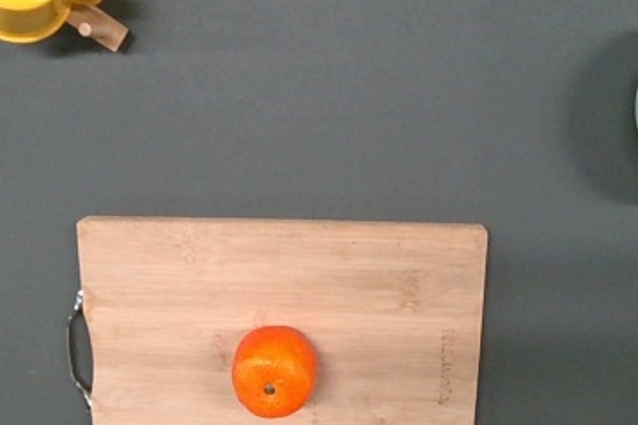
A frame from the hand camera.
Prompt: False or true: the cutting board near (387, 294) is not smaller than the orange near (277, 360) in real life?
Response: true

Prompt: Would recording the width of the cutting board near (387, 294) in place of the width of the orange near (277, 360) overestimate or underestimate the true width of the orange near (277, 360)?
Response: overestimate

